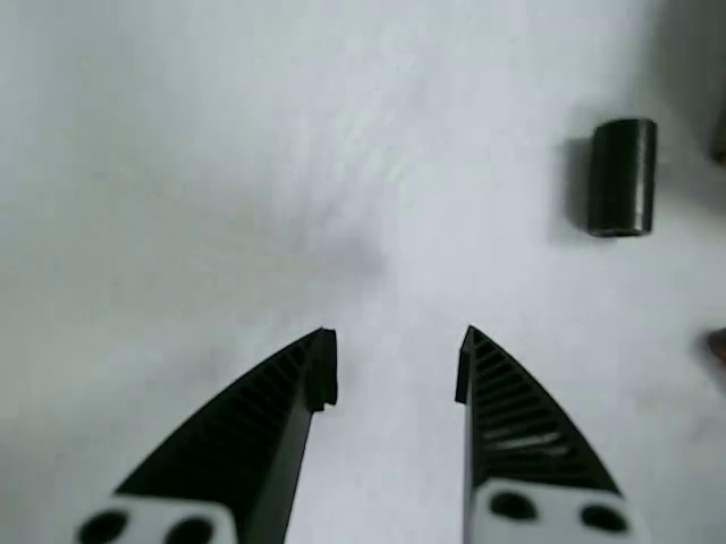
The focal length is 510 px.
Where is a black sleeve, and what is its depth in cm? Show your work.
Position in the image: (623, 175)
Edge pixels: (618, 237), (624, 118)
Size in pixels = sqrt((624 - 618)**2 + (237 - 118)**2) = 119 px
Physical size ~ 3.7 cm
Distance = focal length * physical size / size in pixels = 510 * 3.7 / 119 = 15.9 cm
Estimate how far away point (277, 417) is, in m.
0.10
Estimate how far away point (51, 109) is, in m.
0.17
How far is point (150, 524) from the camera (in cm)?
7.3
